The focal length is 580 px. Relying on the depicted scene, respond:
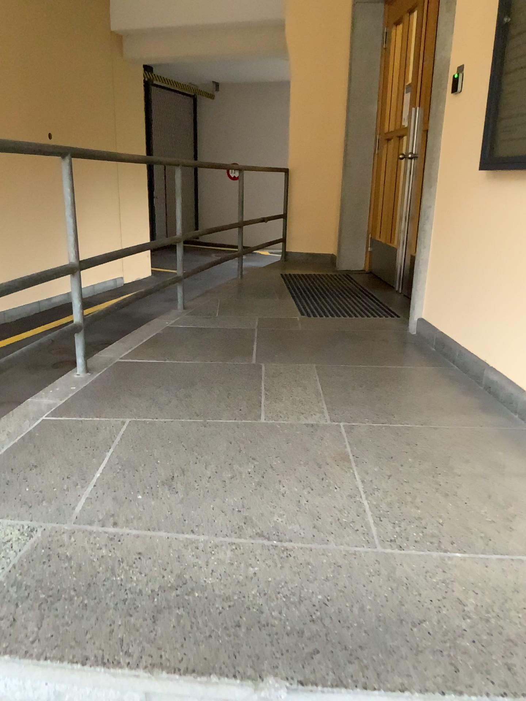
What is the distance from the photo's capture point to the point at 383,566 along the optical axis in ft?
4.28

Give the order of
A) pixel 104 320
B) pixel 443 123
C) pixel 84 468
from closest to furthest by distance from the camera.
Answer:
pixel 84 468, pixel 104 320, pixel 443 123

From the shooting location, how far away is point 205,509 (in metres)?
1.52

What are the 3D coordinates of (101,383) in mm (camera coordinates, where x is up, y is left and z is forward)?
(-167, 662, 2402)

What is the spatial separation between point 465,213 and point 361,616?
6.86 feet

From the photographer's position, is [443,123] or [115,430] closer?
[115,430]

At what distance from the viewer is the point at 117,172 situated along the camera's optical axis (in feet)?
9.53

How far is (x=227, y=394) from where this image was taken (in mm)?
2320

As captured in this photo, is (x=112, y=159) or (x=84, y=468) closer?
(x=84, y=468)

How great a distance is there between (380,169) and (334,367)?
2.68 meters

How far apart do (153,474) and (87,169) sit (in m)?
1.45

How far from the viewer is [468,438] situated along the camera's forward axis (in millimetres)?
1958

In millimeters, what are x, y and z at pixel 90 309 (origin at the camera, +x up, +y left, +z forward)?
(145, 744, 2527)

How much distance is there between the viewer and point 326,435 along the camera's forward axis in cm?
197

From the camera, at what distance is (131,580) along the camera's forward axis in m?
1.24

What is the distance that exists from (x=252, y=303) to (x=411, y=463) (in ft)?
7.68

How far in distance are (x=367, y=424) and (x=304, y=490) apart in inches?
20.5

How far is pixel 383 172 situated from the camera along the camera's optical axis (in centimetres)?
474

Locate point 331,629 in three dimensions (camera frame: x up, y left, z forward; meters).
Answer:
(-0.55, -0.13, 1.12)

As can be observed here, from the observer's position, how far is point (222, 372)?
8.46 feet

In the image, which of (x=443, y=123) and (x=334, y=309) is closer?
(x=443, y=123)

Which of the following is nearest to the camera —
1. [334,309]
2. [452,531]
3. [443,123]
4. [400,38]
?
[452,531]

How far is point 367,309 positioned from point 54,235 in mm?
2240
